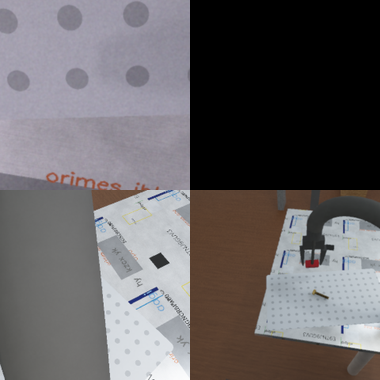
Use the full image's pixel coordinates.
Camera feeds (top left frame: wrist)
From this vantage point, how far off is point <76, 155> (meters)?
Around 0.246m.
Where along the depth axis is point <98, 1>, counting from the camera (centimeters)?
About 19.3cm.
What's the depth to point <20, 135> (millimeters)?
It's roughly 242mm from the lens.
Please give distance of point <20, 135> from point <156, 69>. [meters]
About 0.109m apart.
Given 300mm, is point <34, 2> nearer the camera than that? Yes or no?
Yes.
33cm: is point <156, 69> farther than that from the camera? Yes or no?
No.
